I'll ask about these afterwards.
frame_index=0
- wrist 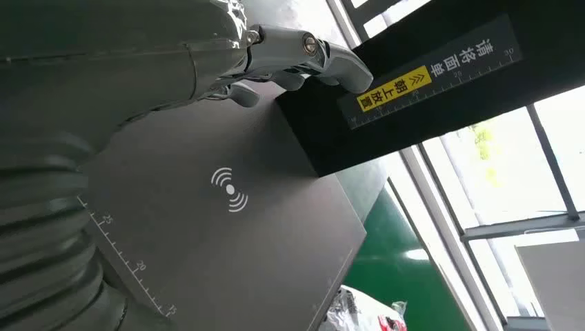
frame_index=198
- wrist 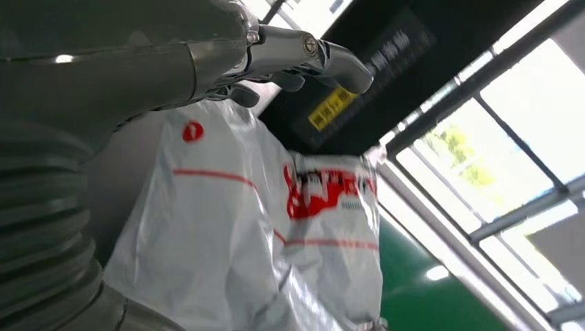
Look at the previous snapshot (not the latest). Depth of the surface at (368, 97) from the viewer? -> 14.5in
